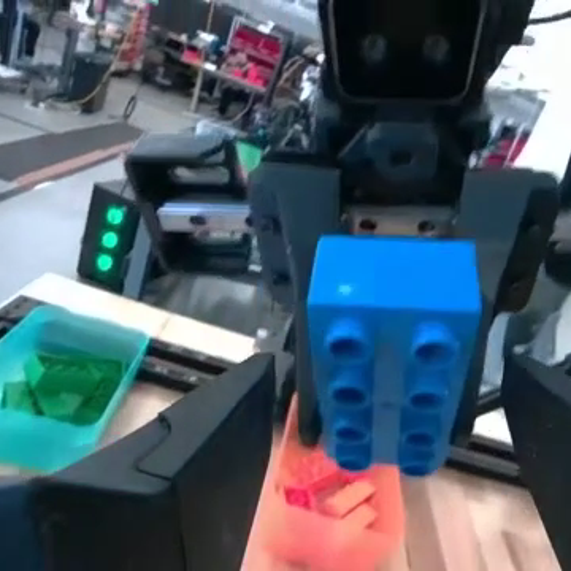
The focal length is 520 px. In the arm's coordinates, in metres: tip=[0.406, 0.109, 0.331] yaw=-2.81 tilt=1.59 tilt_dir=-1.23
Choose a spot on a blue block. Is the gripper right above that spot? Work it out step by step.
Blue block: pixel (392, 352)
Spot straight below the gripper: (399, 379)
Error right in the image ≈ -0.004 m
Error up in the image ≈ -0.004 m
Image right, in the arm's axes = (cos(yaw), sin(yaw)) = (cos(-2.81), sin(-2.81)) = (-0.946, -0.326)
Image up, in the arm's axes = (-sin(yaw), cos(yaw)) = (0.326, -0.946)
Move = error right · image right + error up · image up = -0.004 · (-0.946, -0.326) + (-0.004) · (0.326, -0.946) = (0.002, 0.005) m
Goal = tip + move = (0.406, 0.109) + (0.002, 0.005) = (0.408, 0.114) m
Distance to move = √(0.002² + 0.005²) = 0.005 m
Lined up (within 0.02 m)? 0.005 < 0.02, so yes
